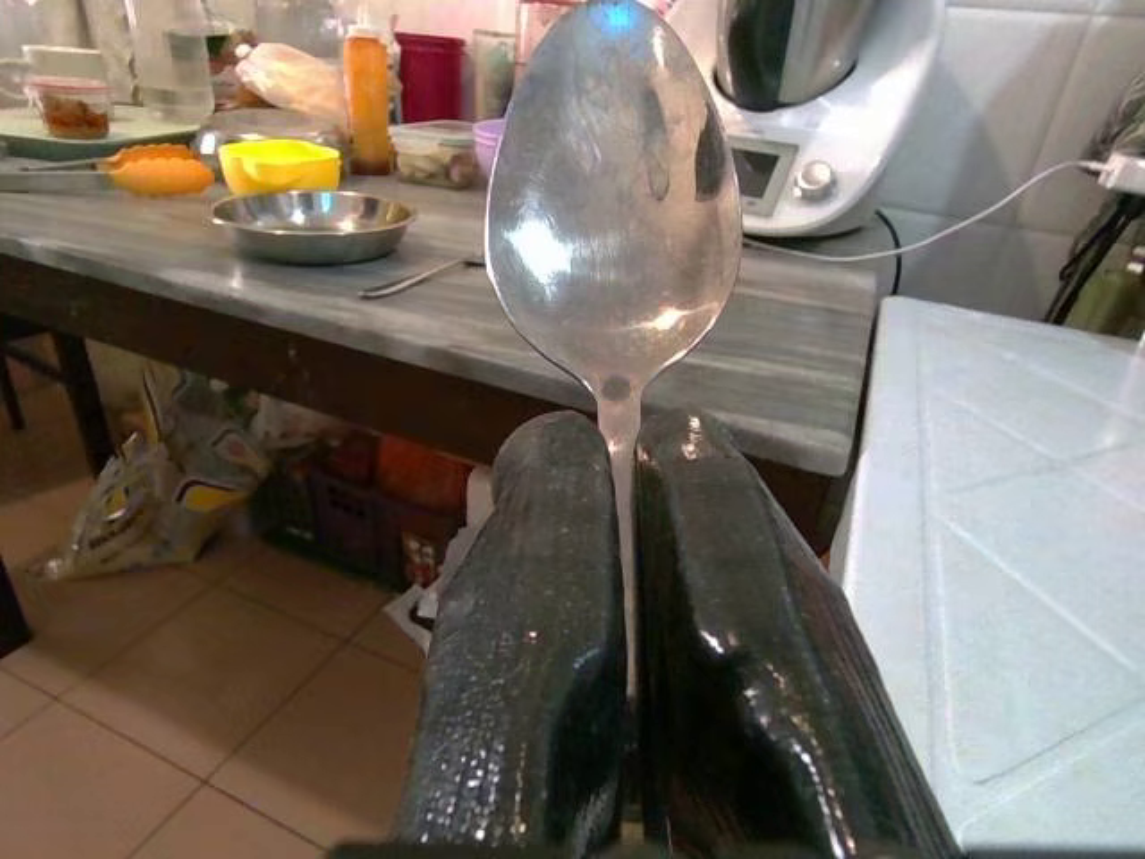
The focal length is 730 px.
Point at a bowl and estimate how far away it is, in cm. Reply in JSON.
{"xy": [296, 213], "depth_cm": 63.6}
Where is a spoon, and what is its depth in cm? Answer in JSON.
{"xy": [614, 228], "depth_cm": 11.8}
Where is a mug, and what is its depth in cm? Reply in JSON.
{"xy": [54, 61], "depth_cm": 92.6}
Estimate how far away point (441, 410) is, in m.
0.489
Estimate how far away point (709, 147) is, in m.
0.120
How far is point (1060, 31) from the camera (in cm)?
84.0
